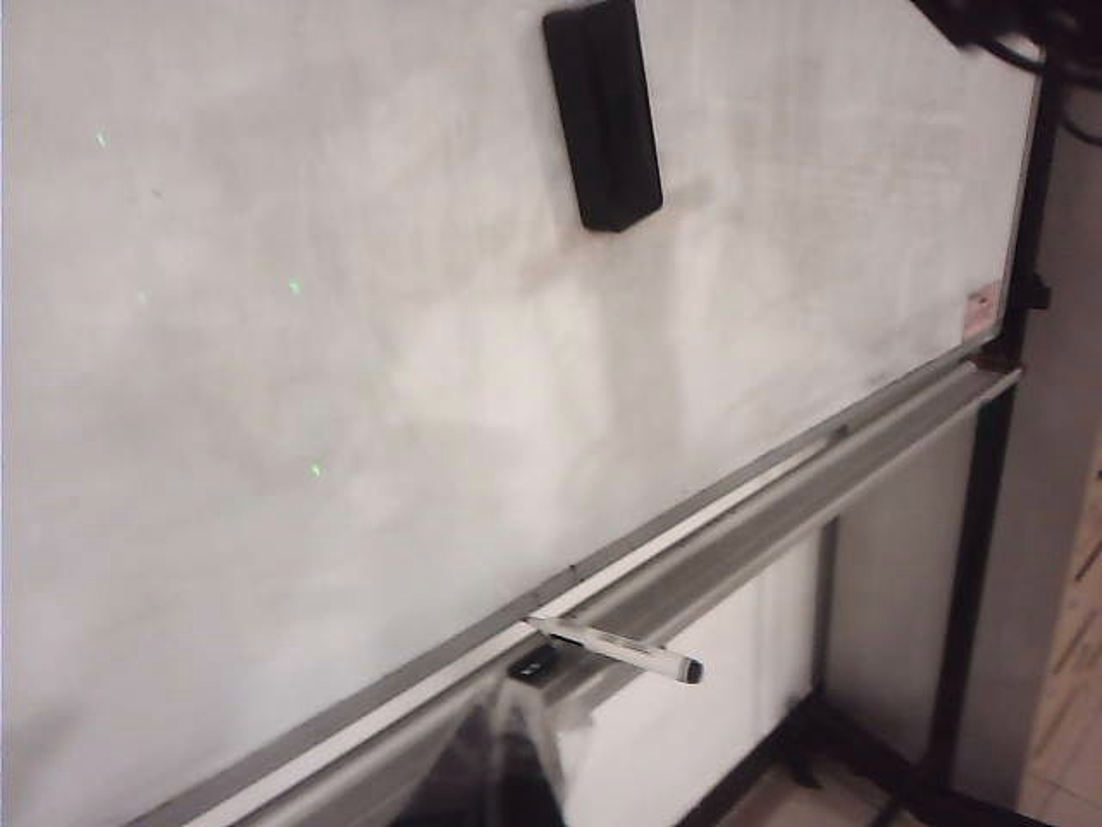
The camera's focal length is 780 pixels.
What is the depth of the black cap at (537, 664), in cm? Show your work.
True span: about 3.3 cm
Edges: (515, 679), (556, 653)
Span in pixels = sqrt((556 - 515)^2 + (679 - 653)^2) = 49 px
Distance = focal length * true span / span in pixels = 780 * 3.3 / 49 = 52.5 cm
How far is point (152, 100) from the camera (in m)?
0.308
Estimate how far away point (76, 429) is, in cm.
32.2
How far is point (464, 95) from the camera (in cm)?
40.1
